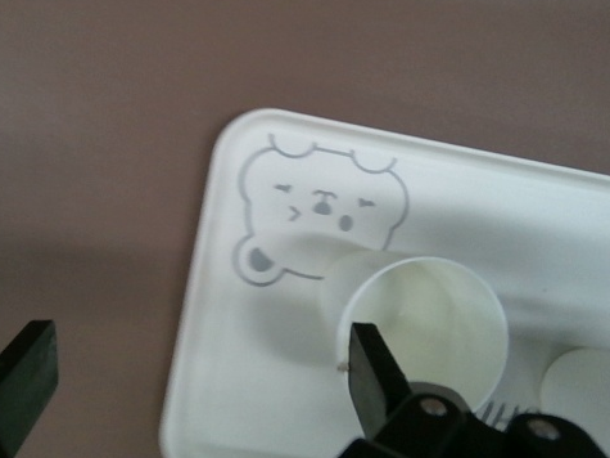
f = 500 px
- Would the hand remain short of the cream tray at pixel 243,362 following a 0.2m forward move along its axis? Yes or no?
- no
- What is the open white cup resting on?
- A white tray
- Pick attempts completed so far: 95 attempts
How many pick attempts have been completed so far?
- 95 attempts
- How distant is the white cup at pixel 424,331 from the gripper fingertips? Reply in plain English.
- It measures 0.186m.
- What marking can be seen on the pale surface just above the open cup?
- There is a grey line drawing of a winking cartoon animal face, like a bear.
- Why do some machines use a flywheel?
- A flywheel stores rotational energy and helps keep a machine's speed steady.
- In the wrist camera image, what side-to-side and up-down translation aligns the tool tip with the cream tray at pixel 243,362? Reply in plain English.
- 0.016m right and 0.067m down in the end effector's frame.
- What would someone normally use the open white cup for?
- It is normally used for holding drinks.
